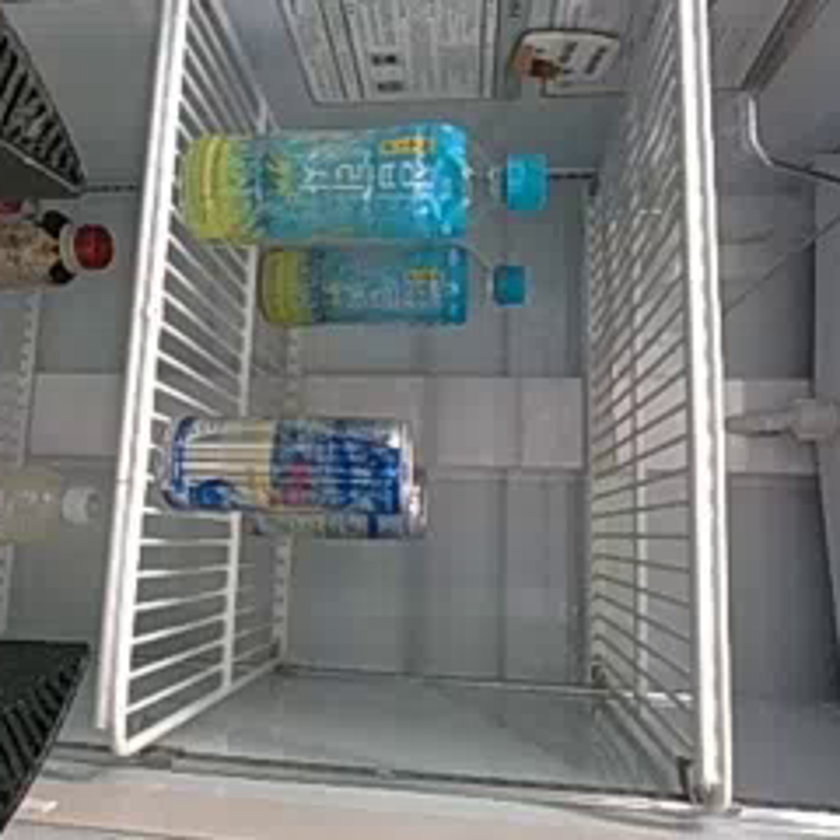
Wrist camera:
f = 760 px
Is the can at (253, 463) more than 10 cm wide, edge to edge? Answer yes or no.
No.

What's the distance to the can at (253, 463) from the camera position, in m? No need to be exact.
0.40 m.

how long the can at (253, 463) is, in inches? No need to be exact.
5 in.

